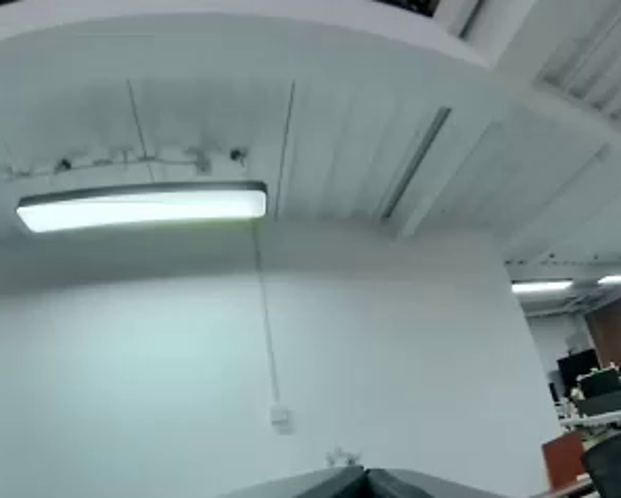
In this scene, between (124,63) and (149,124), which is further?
(149,124)

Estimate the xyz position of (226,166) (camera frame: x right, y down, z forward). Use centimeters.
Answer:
(-46.6, -46.5, 178.5)

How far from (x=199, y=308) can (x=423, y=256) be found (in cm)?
160.4

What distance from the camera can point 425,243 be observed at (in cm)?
236.9

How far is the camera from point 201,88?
1372 millimetres

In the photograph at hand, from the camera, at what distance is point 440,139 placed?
176.6cm

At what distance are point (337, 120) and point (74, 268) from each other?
5.803ft

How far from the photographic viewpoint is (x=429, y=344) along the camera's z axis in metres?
1.885

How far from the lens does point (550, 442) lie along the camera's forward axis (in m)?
1.563

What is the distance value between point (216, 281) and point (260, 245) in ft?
1.226

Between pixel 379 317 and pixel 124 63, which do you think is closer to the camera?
pixel 124 63

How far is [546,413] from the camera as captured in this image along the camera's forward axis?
170.9 centimetres

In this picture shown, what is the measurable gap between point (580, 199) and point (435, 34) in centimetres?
238.3

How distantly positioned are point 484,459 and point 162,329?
2.100m

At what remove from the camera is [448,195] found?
2284mm

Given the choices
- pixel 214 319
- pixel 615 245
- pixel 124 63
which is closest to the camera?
pixel 124 63

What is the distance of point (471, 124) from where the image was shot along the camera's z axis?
1.530 metres

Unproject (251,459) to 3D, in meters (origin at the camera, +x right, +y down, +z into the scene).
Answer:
(-0.330, 1.038, 1.368)

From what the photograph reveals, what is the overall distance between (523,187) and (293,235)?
1.887 metres

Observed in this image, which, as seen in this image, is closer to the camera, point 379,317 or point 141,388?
point 141,388

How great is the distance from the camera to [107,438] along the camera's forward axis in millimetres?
1308

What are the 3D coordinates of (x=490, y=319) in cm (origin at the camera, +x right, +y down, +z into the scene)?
(135.1, 49.6, 208.4)

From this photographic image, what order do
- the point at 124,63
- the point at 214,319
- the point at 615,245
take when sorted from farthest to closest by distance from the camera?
the point at 615,245, the point at 214,319, the point at 124,63
